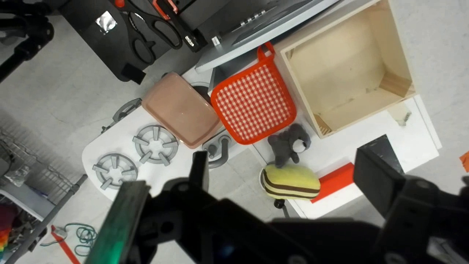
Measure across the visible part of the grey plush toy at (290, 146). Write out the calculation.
Real size ~ 5.2 cm
Edge pixels: (282, 131), (298, 162)
Size in pixels = sqrt((298 - 282)**2 + (162 - 131)**2) = 35 px
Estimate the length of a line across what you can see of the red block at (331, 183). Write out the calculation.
Real size ~ 3.2 cm
Edge pixels: (327, 174), (336, 191)
Size in pixels = sqrt((336 - 327)**2 + (191 - 174)**2) = 19 px
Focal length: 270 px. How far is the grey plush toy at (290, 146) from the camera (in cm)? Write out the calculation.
Distance = focal length * real size / size in pixels = 270 * 5.2 / 35 = 40.1 cm
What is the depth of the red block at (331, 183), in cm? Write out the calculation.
Distance = focal length * real size / size in pixels = 270 * 3.2 / 19 = 45.5 cm
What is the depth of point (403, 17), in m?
1.107
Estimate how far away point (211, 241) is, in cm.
9.7
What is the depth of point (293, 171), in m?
0.406
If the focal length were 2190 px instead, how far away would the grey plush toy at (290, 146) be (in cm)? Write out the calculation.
Distance = focal length * real size / size in pixels = 2190 * 5.2 / 35 = 325.4 cm
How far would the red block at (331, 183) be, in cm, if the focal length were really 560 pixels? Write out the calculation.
Distance = focal length * real size / size in pixels = 560 * 3.2 / 19 = 94.3 cm
